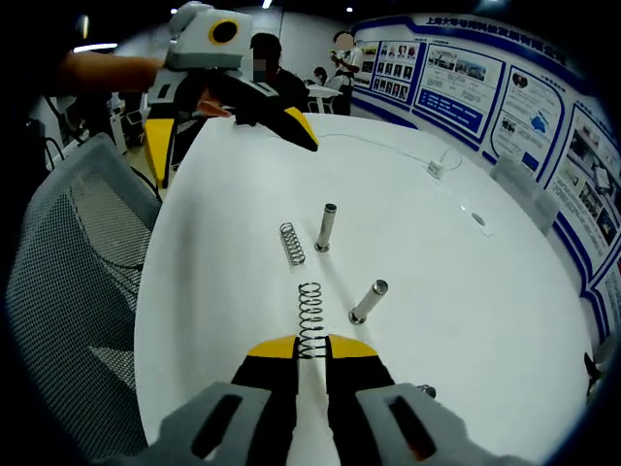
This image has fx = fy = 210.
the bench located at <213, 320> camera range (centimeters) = 16
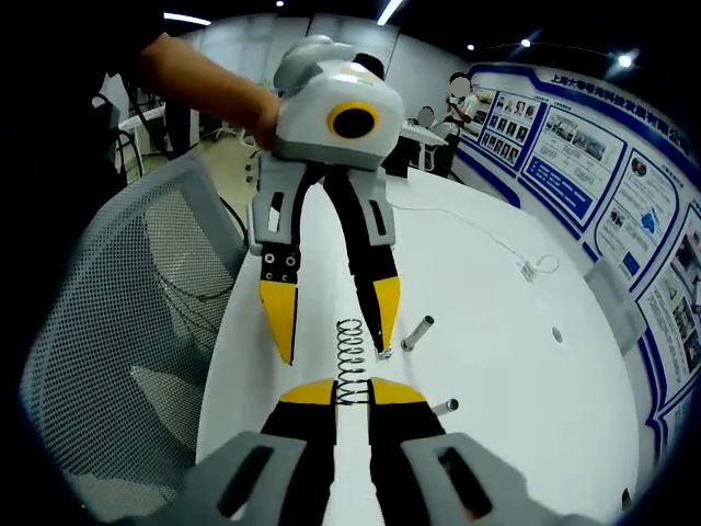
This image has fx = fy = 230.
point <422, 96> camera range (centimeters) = 348
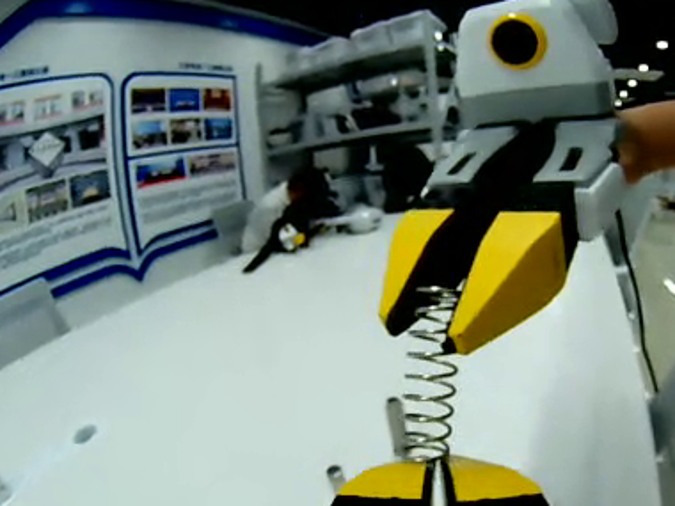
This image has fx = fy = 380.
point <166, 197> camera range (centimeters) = 228
